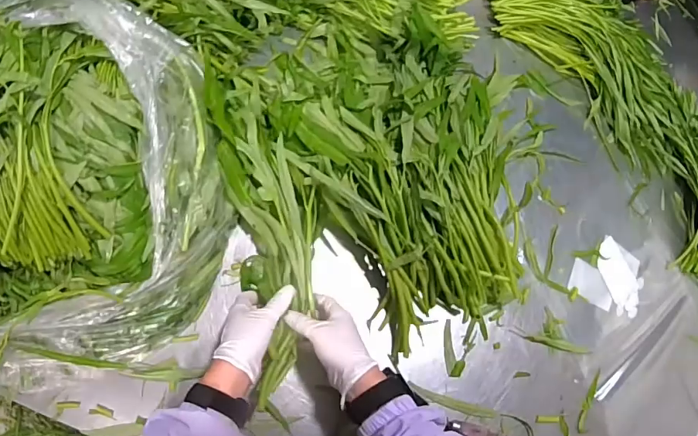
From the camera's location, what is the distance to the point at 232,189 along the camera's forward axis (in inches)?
22.99

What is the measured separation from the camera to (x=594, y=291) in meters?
0.653

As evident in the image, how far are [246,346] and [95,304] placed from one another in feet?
0.622

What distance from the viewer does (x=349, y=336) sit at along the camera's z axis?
0.503 meters

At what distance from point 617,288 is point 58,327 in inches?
31.12

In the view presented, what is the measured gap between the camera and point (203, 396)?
1.388 ft

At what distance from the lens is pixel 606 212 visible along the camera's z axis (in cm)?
71.1

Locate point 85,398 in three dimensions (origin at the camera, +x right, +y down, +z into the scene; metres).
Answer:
(-0.328, 0.242, 0.512)

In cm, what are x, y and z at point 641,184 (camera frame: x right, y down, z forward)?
(53.3, -4.7, 74.1)

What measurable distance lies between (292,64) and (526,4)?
0.441 metres

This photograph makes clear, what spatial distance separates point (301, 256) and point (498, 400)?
0.332 metres

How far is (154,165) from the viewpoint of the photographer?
499 millimetres

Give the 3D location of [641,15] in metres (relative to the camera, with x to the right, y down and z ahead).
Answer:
(0.703, -0.442, 0.882)

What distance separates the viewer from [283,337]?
536 mm

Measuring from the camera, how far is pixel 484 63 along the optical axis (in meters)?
0.757

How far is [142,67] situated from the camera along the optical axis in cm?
51.8
